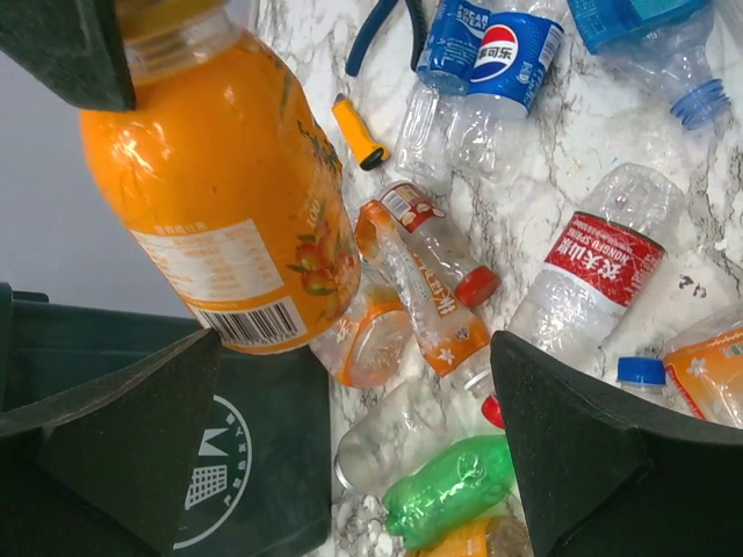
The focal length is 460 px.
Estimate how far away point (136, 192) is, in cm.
10.7
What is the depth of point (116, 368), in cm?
36.7
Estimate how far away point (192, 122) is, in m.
0.10
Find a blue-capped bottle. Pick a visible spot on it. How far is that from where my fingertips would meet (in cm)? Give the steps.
Where the fingertips would meet: pixel (354, 341), depth ≈ 14.9 cm
Blue-capped bottle: pixel (525, 34), depth ≈ 38.8 cm
Forward = object depth - fingertip depth = 38.8 - 14.9 = 23.9 cm
Right of the fingertips ≈ 13.6 cm
Down from the fingertips ≈ -23.4 cm
Straight-line distance = sqrt(forward^2 + right^2 + down^2) = sqrt(23.9^2 + 13.6^2 + (-23.4)^2) = 36.1 cm
